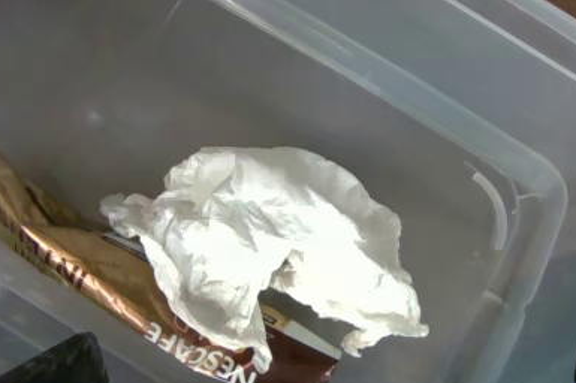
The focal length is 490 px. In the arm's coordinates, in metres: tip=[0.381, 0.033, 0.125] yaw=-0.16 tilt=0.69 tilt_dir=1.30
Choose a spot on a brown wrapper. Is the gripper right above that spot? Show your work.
Brown wrapper: at (80, 253)
Spot straight below the gripper: (318, 325)
Offset right in the picture: about -0.094 m
Offset up in the picture: about 0.026 m
Picture right, in the arm's axes = (cos(yaw), sin(yaw)) = (cos(-0.16), sin(-0.16)) = (0.987, -0.159)
Picture up, in the arm's axes = (-sin(yaw), cos(yaw)) = (0.159, 0.987)
Move = offset right * picture right + offset up * picture up = -0.094 * (0.987, -0.159) + 0.026 * (0.159, 0.987) = (-0.089, 0.041) m
Goal = tip + move = (0.381, 0.033) + (-0.089, 0.041) = (0.292, 0.074) m
Length of the move = sqrt((-0.089)^2 + 0.041^2) = 0.098 m
Lined up (within 0.02 m)? 0.098 >= 0.02, so no
